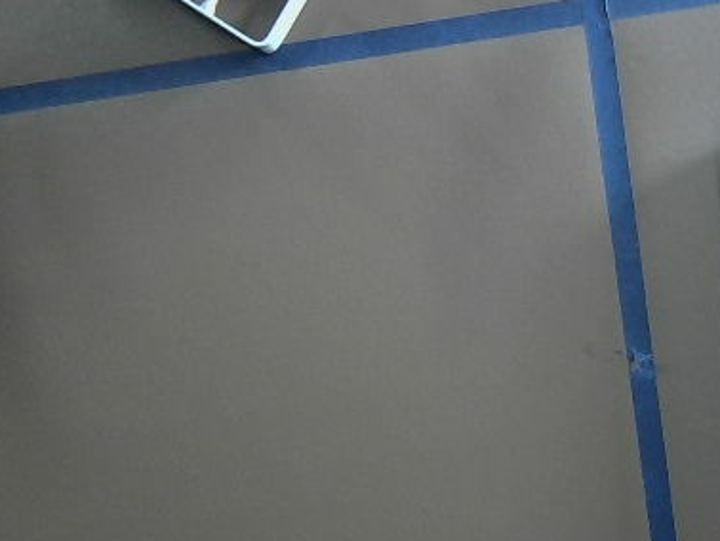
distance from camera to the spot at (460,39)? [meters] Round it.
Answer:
0.33 meters
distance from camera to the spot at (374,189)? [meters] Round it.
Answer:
0.34 meters
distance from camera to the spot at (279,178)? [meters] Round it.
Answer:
0.35 meters
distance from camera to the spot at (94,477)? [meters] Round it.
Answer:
0.36 meters
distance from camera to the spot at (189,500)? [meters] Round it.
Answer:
0.36 meters
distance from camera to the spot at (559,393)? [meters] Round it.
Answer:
0.33 meters
